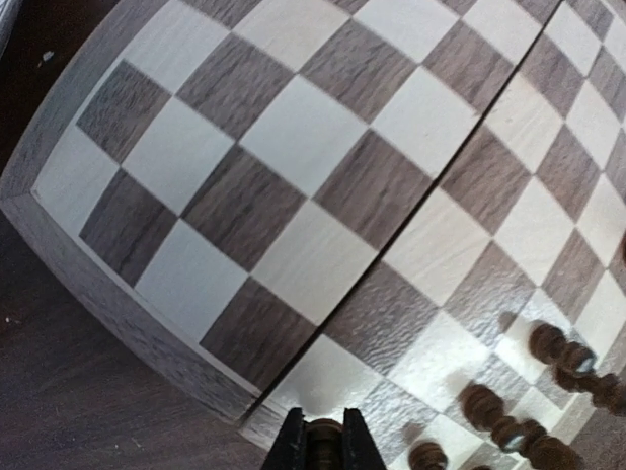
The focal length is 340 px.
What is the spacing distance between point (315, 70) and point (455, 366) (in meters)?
0.114

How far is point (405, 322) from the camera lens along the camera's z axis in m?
0.108

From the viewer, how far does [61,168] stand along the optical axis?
10.5 cm

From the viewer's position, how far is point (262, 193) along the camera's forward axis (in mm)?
106

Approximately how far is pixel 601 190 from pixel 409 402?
4.69 inches

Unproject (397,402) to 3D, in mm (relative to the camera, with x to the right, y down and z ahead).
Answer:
(30, 60, 110)

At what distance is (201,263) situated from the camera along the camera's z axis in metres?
0.107

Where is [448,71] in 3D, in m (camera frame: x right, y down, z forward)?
(0.048, -0.059, 0.106)

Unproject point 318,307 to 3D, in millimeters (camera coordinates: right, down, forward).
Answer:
(2, 23, 108)

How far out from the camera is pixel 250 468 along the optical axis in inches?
5.35

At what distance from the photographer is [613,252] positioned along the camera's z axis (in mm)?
110

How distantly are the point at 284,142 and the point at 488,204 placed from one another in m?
0.073

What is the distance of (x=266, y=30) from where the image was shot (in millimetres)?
104

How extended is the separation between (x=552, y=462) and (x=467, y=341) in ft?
0.210

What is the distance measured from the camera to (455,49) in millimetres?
105

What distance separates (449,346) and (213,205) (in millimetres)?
94

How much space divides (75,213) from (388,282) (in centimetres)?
11.5

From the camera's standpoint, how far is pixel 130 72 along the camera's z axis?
0.342 feet
